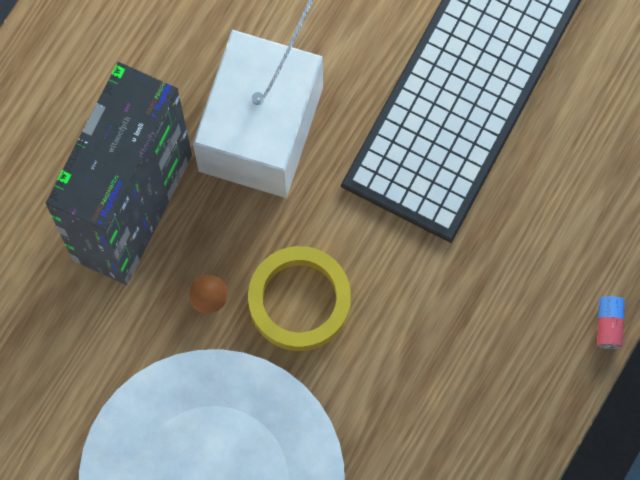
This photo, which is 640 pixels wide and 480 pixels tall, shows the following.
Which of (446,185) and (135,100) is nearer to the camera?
(135,100)

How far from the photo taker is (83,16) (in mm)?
2431

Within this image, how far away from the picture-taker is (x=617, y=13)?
7.967 ft

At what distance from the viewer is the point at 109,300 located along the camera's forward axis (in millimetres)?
2356

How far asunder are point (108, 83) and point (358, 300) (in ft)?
1.210

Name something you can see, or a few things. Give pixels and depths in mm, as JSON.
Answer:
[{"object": "keyboard", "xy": [456, 108], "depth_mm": 2386}, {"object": "box", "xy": [121, 173], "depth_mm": 2149}]

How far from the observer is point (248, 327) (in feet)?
7.703

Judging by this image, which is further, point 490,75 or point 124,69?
point 490,75

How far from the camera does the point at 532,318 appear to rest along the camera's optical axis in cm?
234.8

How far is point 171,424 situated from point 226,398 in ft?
0.202

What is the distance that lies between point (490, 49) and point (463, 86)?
4.9 centimetres

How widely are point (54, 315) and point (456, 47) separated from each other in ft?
1.655

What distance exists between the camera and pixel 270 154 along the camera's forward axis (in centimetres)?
228.2

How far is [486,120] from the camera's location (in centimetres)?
238.6

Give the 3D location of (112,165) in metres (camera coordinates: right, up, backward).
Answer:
(-0.195, 0.070, -2.151)

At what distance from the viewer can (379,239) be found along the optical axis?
2370 millimetres

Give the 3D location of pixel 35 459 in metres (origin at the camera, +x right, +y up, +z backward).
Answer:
(-0.288, -0.222, -2.316)
